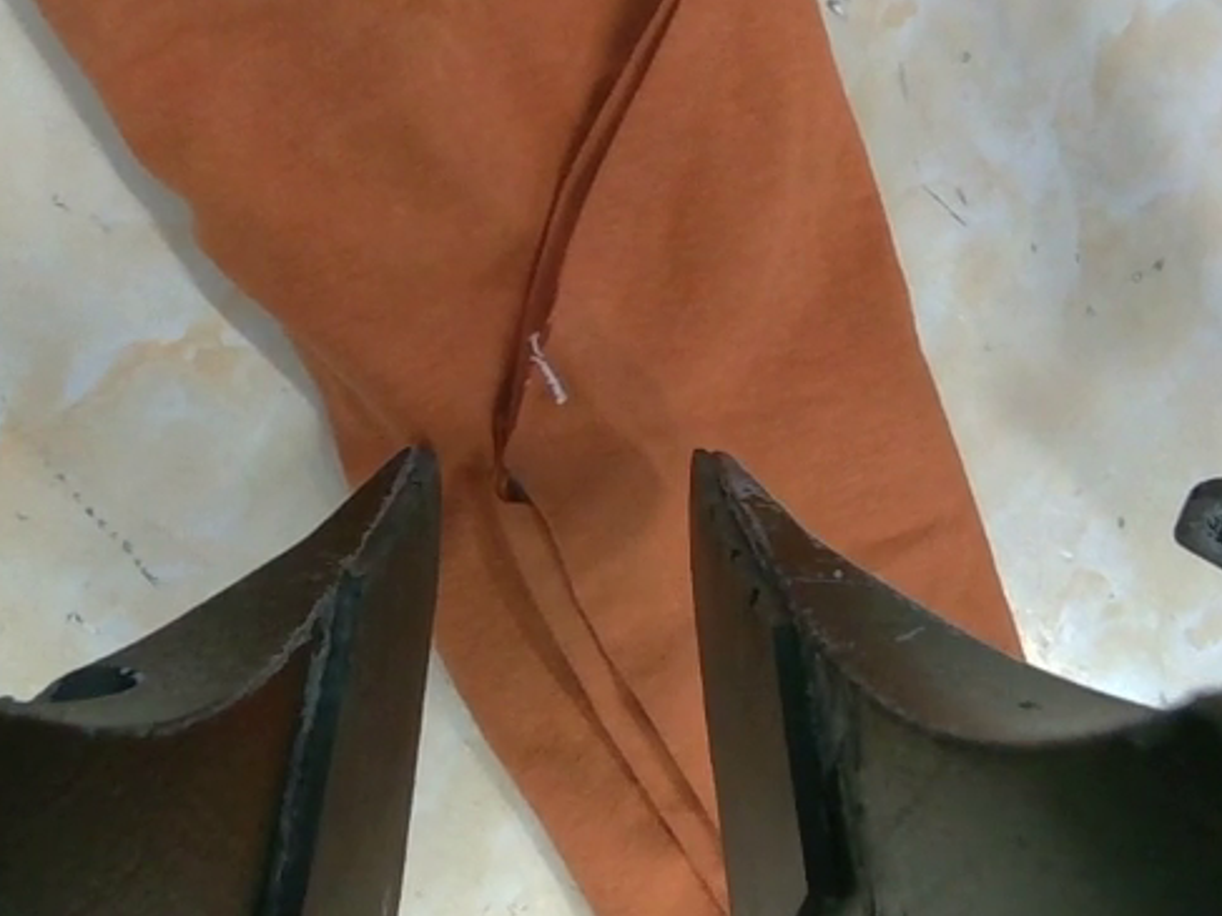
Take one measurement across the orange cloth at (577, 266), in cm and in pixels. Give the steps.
Real size ≈ 9.8 cm
Edge pixels: (332, 417), (845, 102)
Size in pixels = √((845 − 332)² + (417 − 102)²) = 602 px
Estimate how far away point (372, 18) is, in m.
0.16
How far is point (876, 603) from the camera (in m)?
0.10
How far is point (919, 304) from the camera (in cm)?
19.3
